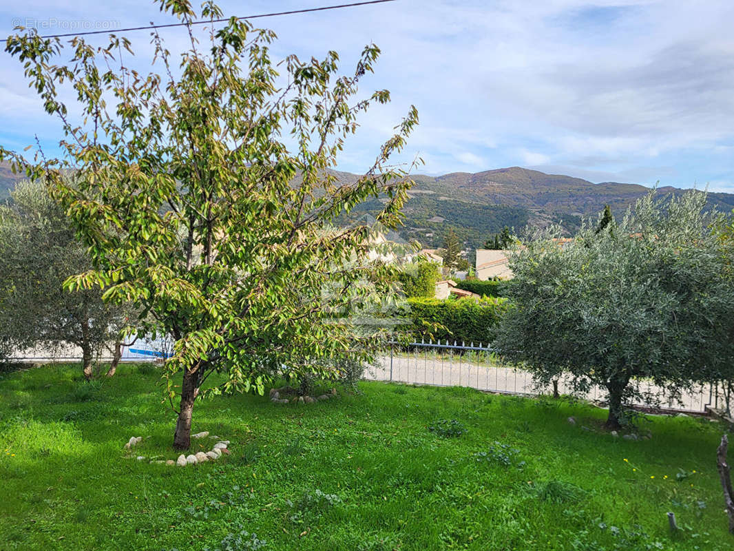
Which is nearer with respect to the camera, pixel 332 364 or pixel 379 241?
pixel 379 241

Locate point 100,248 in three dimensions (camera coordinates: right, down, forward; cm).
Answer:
(-302, -30, 504)

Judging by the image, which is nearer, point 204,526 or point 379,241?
point 204,526

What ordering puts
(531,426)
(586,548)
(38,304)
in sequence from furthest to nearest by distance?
(38,304) > (531,426) > (586,548)

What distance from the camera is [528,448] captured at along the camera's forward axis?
6.98m

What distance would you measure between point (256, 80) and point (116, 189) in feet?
7.05

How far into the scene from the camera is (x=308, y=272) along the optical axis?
18.4 ft

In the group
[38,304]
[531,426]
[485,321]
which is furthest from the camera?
[485,321]

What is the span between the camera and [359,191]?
5.65 m

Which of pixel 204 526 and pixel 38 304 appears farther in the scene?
pixel 38 304

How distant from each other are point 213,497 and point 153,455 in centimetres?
165

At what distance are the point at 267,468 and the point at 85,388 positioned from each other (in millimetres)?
5686

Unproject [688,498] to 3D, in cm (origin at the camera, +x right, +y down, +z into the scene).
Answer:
(393, 272, 543)

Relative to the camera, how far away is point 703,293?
22.5ft

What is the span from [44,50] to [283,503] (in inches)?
228

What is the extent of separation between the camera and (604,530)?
4.52 metres

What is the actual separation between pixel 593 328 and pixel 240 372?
215 inches

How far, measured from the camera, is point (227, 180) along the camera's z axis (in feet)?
17.2

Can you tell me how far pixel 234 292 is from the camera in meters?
5.34

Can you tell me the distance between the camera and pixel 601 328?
23.4 feet

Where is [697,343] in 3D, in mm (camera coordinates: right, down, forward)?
(5207, 1067, 6996)

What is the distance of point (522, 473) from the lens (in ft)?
19.1

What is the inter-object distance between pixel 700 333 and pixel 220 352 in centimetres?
707
